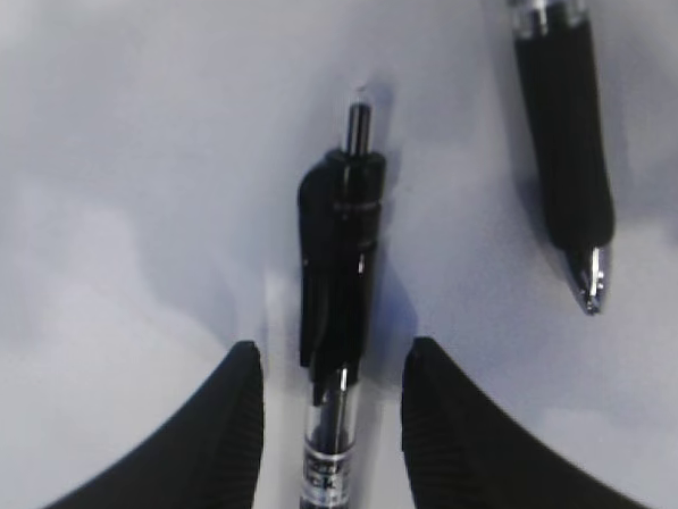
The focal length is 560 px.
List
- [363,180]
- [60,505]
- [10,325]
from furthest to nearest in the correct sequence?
[10,325]
[363,180]
[60,505]

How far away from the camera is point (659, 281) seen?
0.11m

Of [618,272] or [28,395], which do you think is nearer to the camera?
[618,272]

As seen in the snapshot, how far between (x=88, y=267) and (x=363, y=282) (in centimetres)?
6.1

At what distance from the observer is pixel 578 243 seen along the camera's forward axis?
0.10m

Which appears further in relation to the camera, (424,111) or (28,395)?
(28,395)

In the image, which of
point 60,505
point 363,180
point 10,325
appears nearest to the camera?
point 60,505

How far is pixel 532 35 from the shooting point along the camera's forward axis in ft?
0.29

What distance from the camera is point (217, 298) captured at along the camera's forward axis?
12.2cm

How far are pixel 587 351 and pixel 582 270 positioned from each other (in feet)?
0.08

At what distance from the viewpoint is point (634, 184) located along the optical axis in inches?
4.09

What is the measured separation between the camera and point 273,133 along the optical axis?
0.11m

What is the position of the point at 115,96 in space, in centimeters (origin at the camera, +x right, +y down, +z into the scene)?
(-4.3, -3.0, 10.6)

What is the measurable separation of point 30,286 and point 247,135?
0.06 m

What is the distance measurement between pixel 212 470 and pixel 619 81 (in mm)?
91

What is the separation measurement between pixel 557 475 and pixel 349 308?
50 mm

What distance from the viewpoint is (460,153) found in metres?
0.10

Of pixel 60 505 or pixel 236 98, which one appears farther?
pixel 236 98

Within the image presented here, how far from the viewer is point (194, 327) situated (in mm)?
126

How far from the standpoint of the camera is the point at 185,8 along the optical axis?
3.86 inches

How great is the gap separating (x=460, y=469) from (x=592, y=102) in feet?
0.20

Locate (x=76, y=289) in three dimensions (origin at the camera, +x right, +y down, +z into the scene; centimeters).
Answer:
(-5.8, 0.8, 12.5)

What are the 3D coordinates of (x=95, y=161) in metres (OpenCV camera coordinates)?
(-0.049, -0.019, 0.112)
